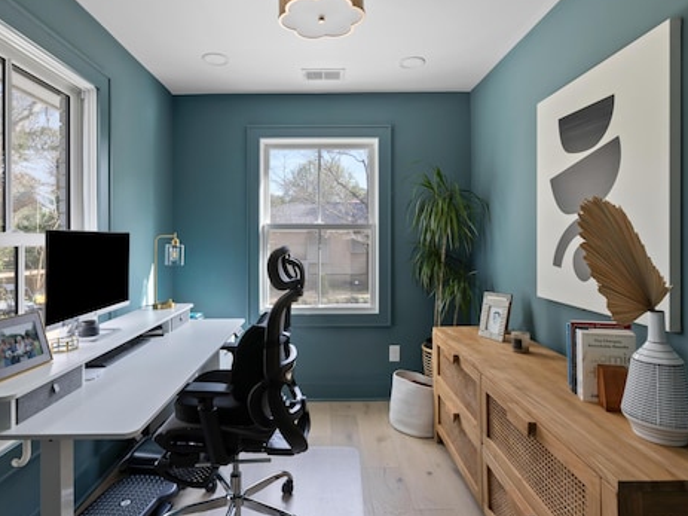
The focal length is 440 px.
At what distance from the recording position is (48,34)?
1.86 m

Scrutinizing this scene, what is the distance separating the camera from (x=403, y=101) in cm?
348

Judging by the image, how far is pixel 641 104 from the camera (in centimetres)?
159

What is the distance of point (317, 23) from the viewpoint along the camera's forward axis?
6.28 feet

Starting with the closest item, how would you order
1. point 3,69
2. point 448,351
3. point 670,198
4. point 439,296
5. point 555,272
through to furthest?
1. point 670,198
2. point 3,69
3. point 555,272
4. point 448,351
5. point 439,296

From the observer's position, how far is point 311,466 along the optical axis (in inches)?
100.0

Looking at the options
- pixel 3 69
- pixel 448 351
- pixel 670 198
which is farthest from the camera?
pixel 448 351

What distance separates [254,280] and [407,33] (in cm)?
206

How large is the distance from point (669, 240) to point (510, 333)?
1.14 meters

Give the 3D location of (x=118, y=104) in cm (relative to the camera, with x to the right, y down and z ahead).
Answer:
(-136, -92, 255)

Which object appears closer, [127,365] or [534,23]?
[127,365]

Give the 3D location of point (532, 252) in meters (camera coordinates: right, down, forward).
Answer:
(1.06, -0.04, 2.51)

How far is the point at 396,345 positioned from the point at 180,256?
179 centimetres

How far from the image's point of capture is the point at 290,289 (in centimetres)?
178

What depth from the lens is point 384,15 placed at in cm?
229

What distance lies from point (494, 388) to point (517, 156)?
4.83 ft

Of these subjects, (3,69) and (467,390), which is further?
(467,390)

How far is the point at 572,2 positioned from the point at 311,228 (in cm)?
222

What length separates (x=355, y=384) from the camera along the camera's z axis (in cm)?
353

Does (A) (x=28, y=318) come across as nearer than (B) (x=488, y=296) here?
Yes

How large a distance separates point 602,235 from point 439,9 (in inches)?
61.1

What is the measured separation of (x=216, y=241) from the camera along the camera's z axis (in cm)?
348

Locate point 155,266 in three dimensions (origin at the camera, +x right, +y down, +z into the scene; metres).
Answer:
(-1.33, 0.06, 3.02)
